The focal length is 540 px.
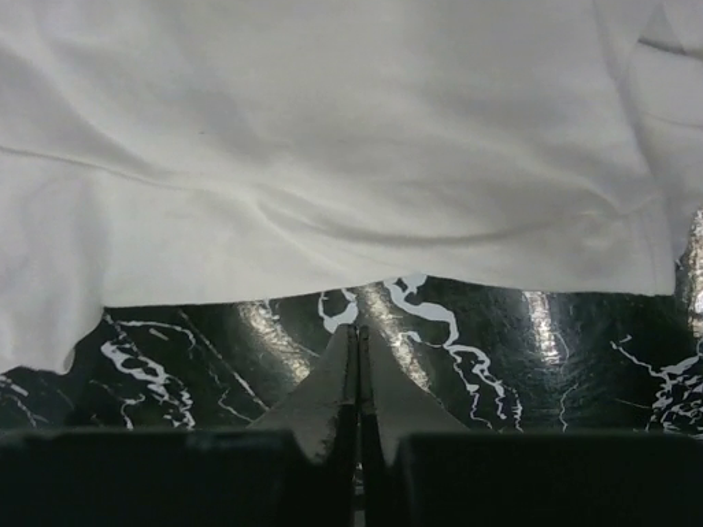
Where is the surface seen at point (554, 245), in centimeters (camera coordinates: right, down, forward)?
(7.6, -0.7, 19.8)

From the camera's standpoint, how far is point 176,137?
0.629 feet

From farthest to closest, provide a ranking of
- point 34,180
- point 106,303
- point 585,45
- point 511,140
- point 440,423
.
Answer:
point 106,303 → point 34,180 → point 511,140 → point 585,45 → point 440,423

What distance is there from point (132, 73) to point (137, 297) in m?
0.115

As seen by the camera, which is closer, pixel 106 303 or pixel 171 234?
pixel 171 234

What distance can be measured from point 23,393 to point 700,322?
39.1cm

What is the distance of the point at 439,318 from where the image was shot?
0.269m

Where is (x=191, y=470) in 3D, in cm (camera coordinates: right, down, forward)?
(-1.0, 1.3, 3.4)

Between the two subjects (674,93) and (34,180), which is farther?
(34,180)

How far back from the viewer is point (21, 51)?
17.5 centimetres

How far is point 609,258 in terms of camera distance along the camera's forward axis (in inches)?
7.69

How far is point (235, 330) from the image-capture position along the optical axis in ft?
0.933

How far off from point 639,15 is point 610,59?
0.014 m

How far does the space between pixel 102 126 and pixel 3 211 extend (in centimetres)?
6.5

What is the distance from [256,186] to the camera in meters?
0.205

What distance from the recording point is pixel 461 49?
0.544ft

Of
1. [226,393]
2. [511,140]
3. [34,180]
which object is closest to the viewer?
[511,140]

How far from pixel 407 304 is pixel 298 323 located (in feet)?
0.190

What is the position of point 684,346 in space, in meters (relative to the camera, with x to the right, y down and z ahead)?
(0.174, 0.044, 0.273)

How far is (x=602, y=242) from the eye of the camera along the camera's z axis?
0.638ft

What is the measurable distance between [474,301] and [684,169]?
0.346 ft

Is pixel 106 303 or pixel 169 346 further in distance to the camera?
pixel 169 346

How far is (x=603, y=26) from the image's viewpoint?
6.22 inches
